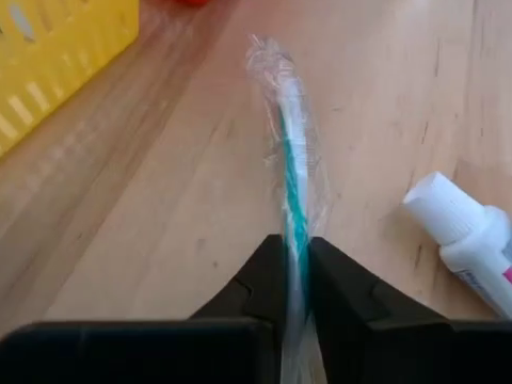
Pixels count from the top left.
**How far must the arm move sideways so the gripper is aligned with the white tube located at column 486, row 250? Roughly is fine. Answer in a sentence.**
I need to move sideways to line up with the white tube located at column 486, row 250, and the move is 2 in right.

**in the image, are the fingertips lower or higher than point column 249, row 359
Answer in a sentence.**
In the image, the fingertips appear higher than point column 249, row 359.

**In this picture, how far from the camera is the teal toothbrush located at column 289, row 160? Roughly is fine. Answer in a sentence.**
The distance from the camera to the teal toothbrush located at column 289, row 160 is 5 in.

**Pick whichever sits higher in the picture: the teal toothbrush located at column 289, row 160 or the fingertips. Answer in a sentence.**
In the picture, the teal toothbrush located at column 289, row 160 appears higher than the fingertips.

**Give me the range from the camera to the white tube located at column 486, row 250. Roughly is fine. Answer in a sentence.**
The distance from the camera to the white tube located at column 486, row 250 comes out to 4 in.

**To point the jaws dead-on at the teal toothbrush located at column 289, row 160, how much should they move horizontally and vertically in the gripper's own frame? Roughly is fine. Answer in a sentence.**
Pointing the fingers straight at the teal toothbrush located at column 289, row 160 calls for a shift of 0 in left and 1 in up.

